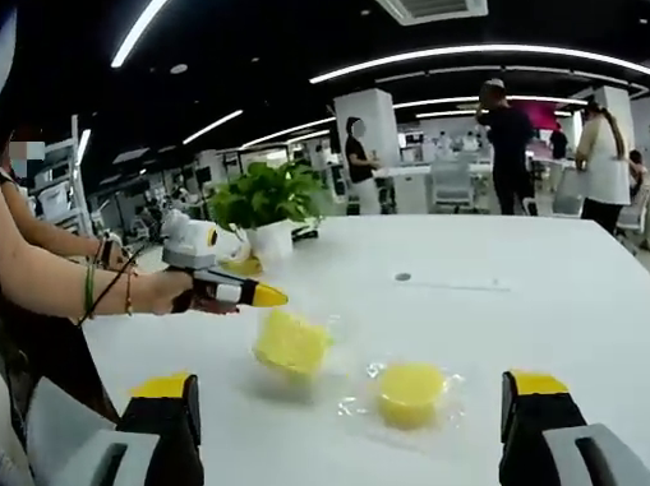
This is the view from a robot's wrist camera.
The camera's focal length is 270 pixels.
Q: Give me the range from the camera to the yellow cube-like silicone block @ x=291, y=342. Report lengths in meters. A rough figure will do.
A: 0.34m
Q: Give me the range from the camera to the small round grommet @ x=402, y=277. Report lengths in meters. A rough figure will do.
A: 0.60m
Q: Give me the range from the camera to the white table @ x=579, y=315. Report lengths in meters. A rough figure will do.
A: 0.30m
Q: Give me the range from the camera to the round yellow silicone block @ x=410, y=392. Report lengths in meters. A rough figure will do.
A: 0.25m
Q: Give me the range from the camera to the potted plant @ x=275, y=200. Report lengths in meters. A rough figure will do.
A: 0.78m
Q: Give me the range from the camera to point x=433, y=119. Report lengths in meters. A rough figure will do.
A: 5.18m
